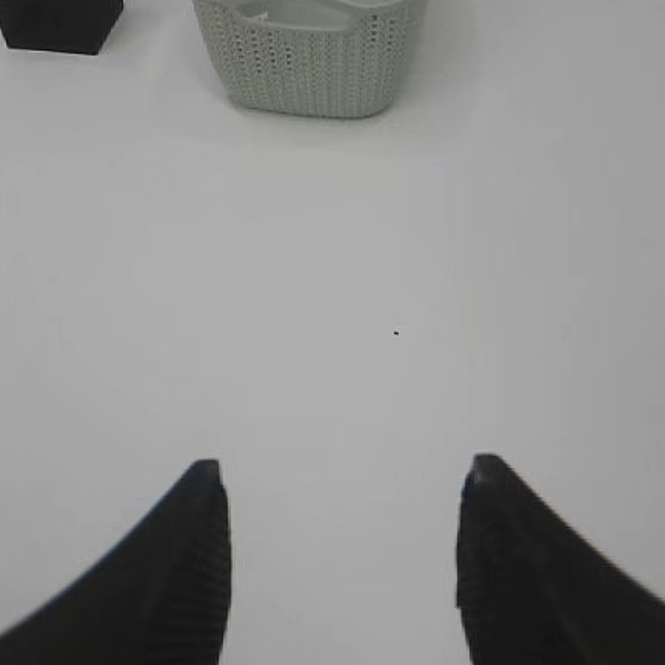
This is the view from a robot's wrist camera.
- measured fingertip distance to the basket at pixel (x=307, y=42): 0.399 metres.
